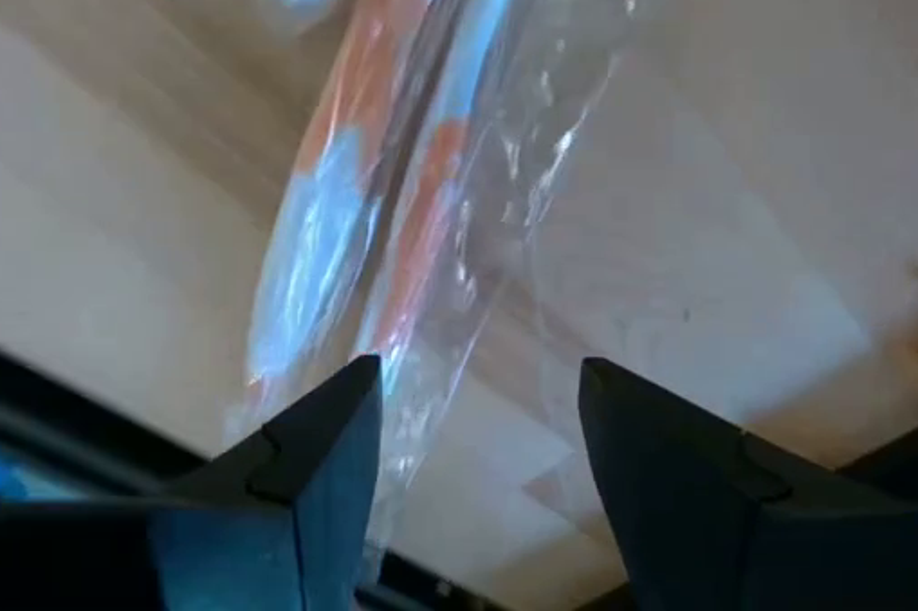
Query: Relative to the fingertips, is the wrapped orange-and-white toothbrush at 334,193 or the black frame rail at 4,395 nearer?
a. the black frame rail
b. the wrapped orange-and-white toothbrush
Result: b. the wrapped orange-and-white toothbrush
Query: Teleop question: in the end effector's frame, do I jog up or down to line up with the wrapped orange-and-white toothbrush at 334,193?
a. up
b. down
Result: a. up
